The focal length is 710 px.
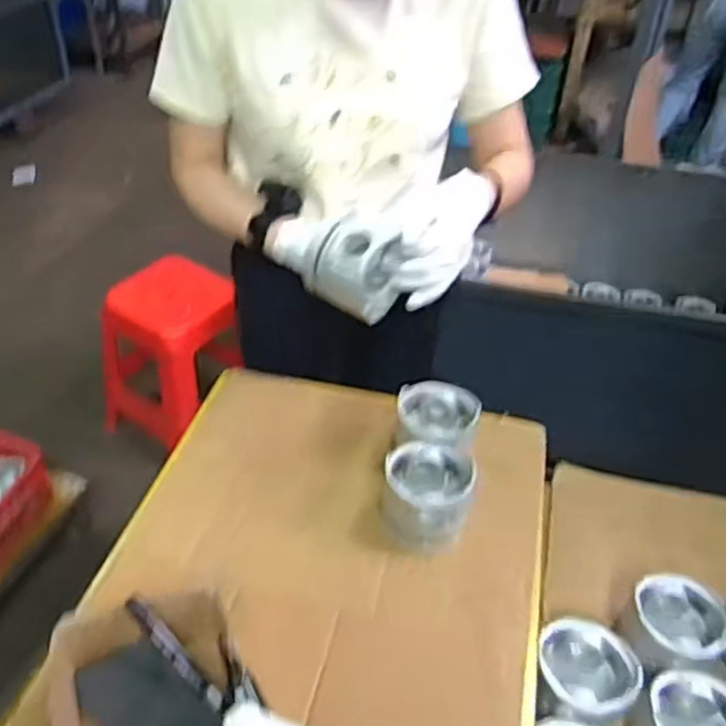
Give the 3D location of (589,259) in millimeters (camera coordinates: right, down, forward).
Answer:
(635, -295, 2116)

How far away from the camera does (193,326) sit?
5.760 feet

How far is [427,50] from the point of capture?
0.894 metres

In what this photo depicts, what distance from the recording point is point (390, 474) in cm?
84.6

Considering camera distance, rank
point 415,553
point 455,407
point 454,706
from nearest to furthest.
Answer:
point 454,706, point 415,553, point 455,407

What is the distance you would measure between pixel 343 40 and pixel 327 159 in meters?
0.137

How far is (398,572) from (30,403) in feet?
7.211

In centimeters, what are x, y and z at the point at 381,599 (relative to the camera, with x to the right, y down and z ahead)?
(2.0, 27.1, 81.9)

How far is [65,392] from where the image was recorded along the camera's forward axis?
2.610 meters

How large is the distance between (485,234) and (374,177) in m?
1.250

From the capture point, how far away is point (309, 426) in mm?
1005

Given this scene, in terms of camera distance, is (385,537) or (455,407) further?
(455,407)

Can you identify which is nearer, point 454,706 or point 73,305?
point 454,706

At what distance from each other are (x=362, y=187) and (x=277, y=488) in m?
0.407

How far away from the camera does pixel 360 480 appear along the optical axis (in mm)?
934

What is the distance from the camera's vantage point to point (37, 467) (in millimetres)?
1557

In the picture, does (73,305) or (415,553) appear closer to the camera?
(415,553)

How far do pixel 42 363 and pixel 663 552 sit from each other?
2.309 meters

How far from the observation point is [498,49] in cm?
92.4

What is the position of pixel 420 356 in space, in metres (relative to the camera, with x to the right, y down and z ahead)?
(0.101, -0.012, 1.316)

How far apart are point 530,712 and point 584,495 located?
0.389m

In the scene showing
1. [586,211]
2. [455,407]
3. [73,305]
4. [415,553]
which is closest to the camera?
[415,553]

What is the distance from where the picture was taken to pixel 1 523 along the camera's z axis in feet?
4.867
